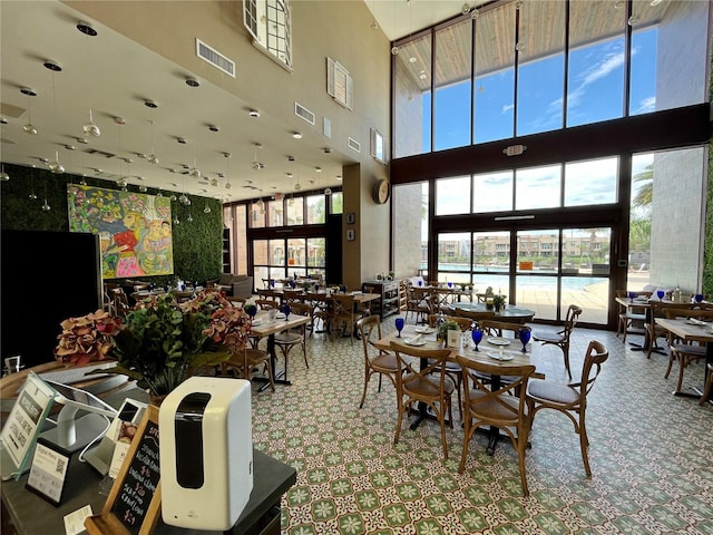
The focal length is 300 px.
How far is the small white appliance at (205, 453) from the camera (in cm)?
75.3
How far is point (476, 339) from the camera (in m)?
2.69
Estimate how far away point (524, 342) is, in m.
2.68
